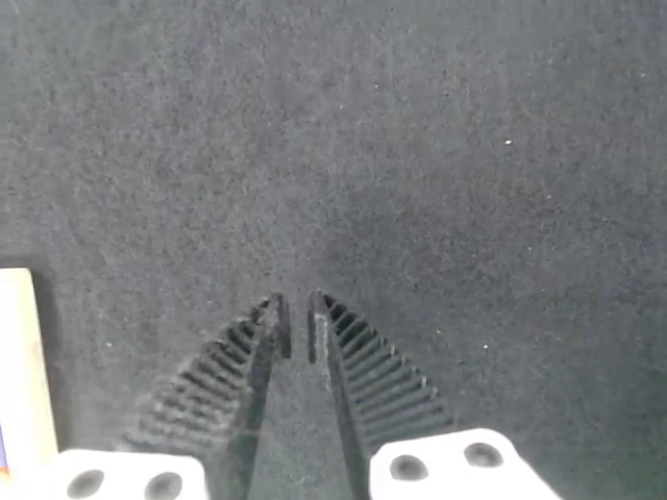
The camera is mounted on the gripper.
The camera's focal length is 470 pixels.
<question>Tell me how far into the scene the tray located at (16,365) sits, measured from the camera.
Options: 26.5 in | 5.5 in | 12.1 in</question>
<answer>5.5 in</answer>
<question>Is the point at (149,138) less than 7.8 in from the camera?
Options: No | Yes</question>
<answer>Yes</answer>
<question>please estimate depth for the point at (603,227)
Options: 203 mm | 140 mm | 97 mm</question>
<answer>140 mm</answer>
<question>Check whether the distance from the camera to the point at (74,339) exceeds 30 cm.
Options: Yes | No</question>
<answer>No</answer>
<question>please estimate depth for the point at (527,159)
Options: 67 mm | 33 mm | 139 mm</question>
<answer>139 mm</answer>
